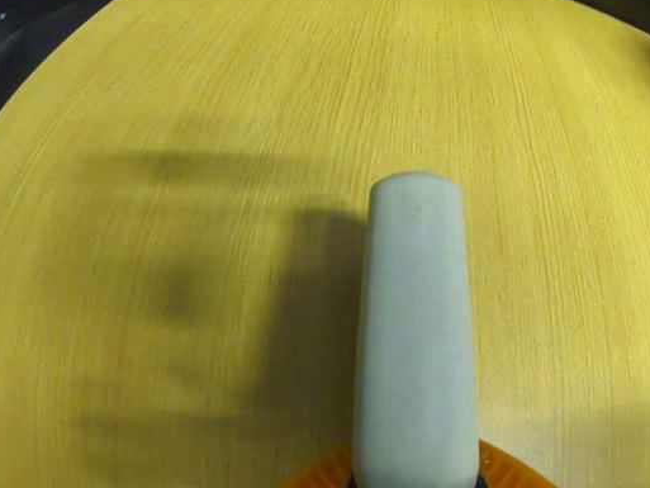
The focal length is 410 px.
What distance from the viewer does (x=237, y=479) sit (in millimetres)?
161

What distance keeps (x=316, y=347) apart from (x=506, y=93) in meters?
0.275

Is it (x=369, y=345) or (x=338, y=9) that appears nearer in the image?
(x=369, y=345)

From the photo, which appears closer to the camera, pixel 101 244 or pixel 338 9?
pixel 101 244

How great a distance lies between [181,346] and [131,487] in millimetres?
92

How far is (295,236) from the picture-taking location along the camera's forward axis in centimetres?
22.3

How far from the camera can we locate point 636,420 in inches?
6.82

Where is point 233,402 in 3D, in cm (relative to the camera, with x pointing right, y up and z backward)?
(-4.7, -8.5, -18.0)

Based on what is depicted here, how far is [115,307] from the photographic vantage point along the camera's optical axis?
0.199 m

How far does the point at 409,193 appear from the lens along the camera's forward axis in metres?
0.140

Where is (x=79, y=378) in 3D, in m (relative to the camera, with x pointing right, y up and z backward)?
(-0.138, -0.077, -0.179)

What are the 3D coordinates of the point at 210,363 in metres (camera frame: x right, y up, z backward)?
(-0.059, -0.065, -0.189)

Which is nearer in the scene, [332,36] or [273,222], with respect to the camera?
[273,222]

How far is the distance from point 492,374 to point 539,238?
0.105 m

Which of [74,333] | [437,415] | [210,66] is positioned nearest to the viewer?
[437,415]

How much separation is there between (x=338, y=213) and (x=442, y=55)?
0.690 feet

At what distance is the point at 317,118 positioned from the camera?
265mm

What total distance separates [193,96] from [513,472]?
12.05 inches

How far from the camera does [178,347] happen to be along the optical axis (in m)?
0.191

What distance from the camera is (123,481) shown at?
15.6 centimetres

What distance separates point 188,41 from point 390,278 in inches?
12.48

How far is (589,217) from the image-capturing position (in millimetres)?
241

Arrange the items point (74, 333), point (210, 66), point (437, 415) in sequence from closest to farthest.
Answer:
point (437, 415) → point (74, 333) → point (210, 66)
